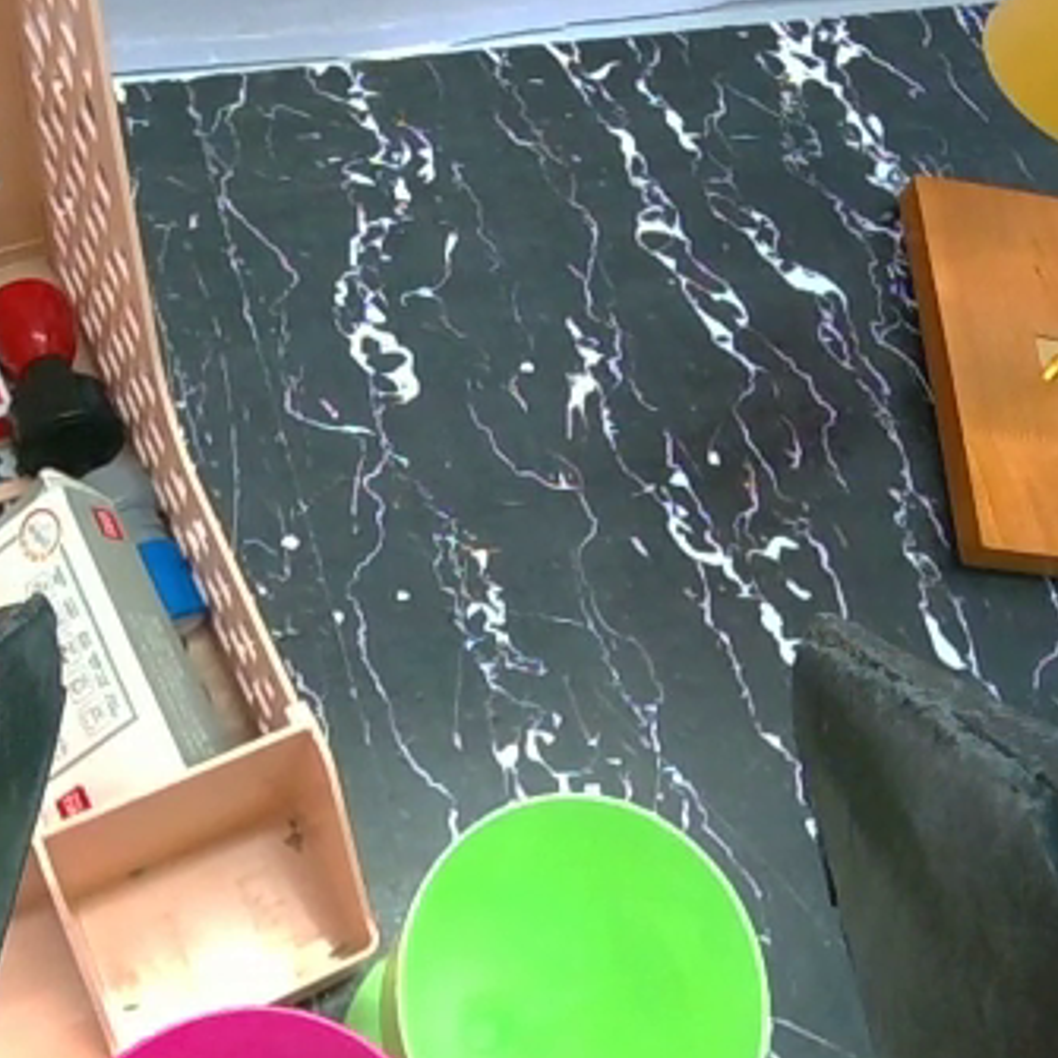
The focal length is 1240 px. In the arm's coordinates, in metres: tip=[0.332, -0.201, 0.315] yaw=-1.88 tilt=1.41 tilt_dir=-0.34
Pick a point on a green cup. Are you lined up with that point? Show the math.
Green cup: at (566, 1002)
Where the gripper would land, going straight down: (268, 999)
Gap right in the image ≈ 0.073 m
Gap up in the image ≈ -0.009 m
Image right, in the arm's axes = (cos(yaw), sin(yaw)) = (cos(-1.88), sin(-1.88)) = (-0.304, -0.953)
Image up, in the arm's axes = (-sin(yaw), cos(yaw)) = (0.953, -0.304)
Move = gap right · image right + gap up · image up = 0.073 · (-0.304, -0.953) + (-0.009) · (0.953, -0.304) = (-0.031, -0.067) m
New position = tip + move = (0.332, -0.201) + (-0.031, -0.067) = (0.301, -0.268) m
Length of the move = √((-0.031)² + (-0.067)²) = 0.074 m
Lined up (within 0.02 m)? 0.074 ≥ 0.02, so no
